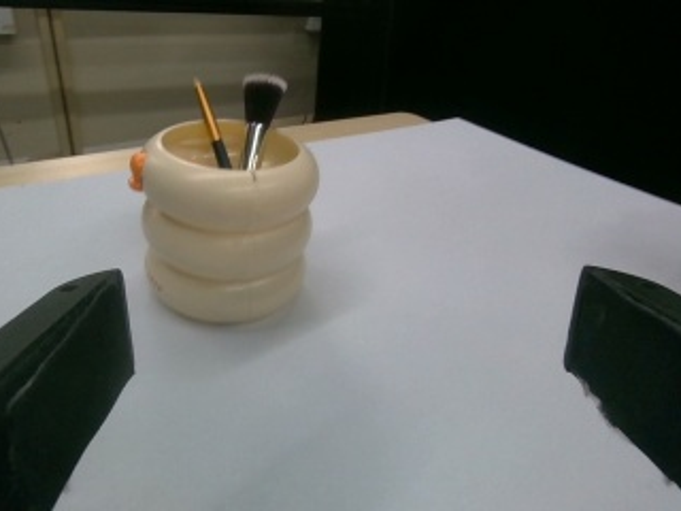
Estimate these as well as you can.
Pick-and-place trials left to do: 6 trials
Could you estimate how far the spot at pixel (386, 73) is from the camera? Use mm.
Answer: 1549
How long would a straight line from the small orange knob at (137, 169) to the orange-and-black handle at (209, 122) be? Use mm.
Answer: 61
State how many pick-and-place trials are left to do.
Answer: 6 trials
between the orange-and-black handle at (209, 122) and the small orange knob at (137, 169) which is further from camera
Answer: orange-and-black handle
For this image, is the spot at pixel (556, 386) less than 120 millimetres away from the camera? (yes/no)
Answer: No
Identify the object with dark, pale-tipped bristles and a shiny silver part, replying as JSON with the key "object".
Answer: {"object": "brush"}
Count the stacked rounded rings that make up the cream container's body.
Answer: There are three stacked rings.
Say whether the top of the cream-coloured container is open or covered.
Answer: The top of the container is open.
